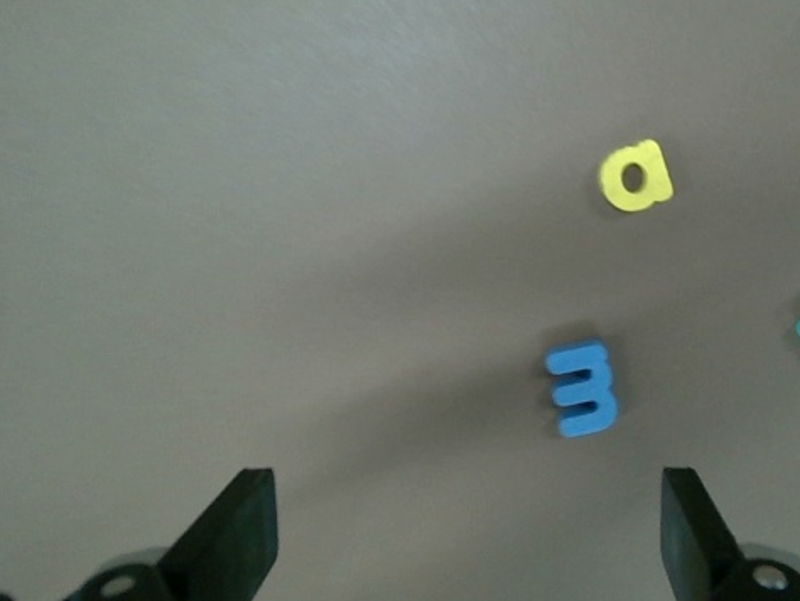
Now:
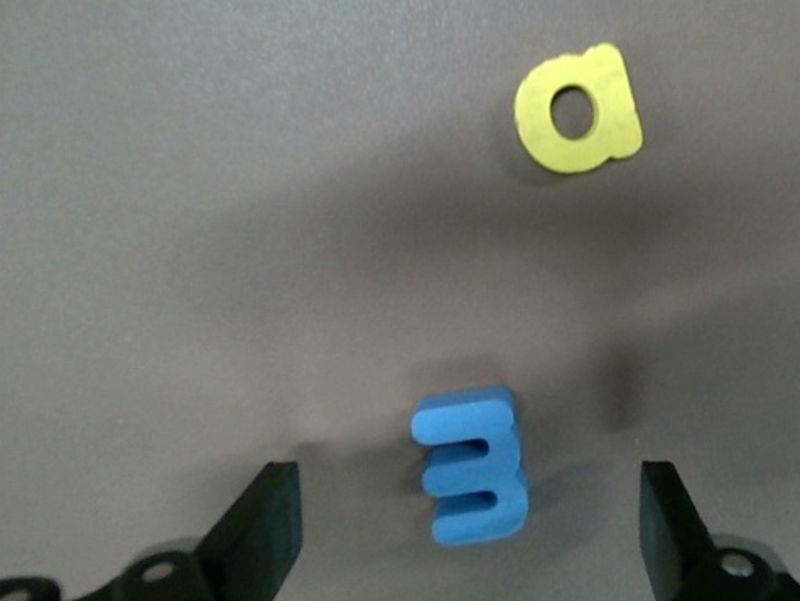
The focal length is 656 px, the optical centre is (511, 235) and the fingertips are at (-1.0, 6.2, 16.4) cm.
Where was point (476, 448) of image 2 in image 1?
[585, 374]
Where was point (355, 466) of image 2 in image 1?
[510, 390]
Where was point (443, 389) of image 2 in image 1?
[563, 340]
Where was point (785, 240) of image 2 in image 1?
[757, 243]
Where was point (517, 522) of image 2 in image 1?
[610, 419]
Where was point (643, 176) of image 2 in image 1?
[673, 210]
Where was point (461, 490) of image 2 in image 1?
[577, 401]
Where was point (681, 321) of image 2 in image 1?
[699, 293]
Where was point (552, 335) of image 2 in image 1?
[625, 304]
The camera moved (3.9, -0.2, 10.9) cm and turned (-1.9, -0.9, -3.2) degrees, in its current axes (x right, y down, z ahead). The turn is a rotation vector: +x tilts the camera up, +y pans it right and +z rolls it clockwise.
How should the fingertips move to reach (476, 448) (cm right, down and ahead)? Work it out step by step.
In image 1: (585, 374)
Lens distortion: small
Without the rotation = (585, 374) rotated by (1.9, 0.9, 3.2) degrees = (588, 356)
Parallax in x = 588 − 476 = 112 px
Pixels from centre = 588 − 511 = 77 px
Depth = (focal length × move right − pixels from centre × move ahead) ÷ parallax = (656 × 3.9 − 77 × 10.9) ÷ 112 = (2558.4 − 839.3) ÷ 112 = 1719.1 ÷ 112 = 15.3 cm
Right of the camera = (x − centre x) × depth ÷ focal length = (476 − 511) × 15.3 ÷ 656 = -0.8 cm
Down from the camera = (y − centre y) × depth ÷ focal length = (448 − 235) × 15.3 ÷ 656 = 5.0 cm
Offset = (right, down, depth) − fingertips = (-0.8, 5.0, 15.3) − (-1.0, 6.2, 16.4) = (0.2, -1.2, -1.1) cm
Between the fingers? maybe
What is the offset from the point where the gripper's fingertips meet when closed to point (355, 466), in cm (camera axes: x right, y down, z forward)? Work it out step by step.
In image 1: (510, 390)
Lens distortion: small
Without the rotation = (510, 390) rotated by (1.9, 0.9, 3.2) degrees = (512, 367)
Parallax in x = 512 − 355 = 157 px
Pixels from centre = 512 − 511 = 1 px
Depth = (focal length × move right − pixels from centre × move ahead) ÷ parallax = (656 × 3.9 − 1 × 10.9) ÷ 157 = (2558.4 − 10.9) ÷ 157 = 2547.5 ÷ 157 = 16.2 cm
Right of the camera = (x − centre x) × depth ÷ focal length = (355 − 511) × 16.2 ÷ 656 = -3.9 cm
Down from the camera = (y − centre y) × depth ÷ focal length = (466 − 235) × 16.2 ÷ 656 = 5.7 cm
Offset = (right, down, depth) − fingertips = (-3.9, 5.7, 16.2) − (-1.0, 6.2, 16.4) = (-2.9, -0.5, -0.2) cm
Between the fingers? maybe
